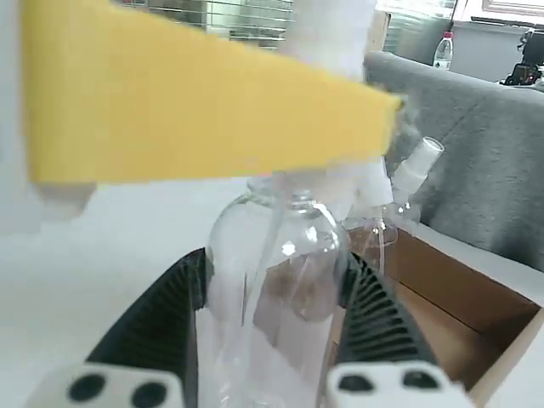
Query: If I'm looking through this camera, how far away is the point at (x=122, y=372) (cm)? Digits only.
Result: 7.4
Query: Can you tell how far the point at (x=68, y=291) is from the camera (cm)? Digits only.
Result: 30.7
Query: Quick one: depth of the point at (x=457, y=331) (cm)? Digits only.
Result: 32.5
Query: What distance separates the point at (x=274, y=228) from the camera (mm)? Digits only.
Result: 113
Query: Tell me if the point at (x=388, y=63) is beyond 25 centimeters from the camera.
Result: yes
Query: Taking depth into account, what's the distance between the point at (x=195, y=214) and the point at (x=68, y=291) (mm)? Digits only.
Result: 154
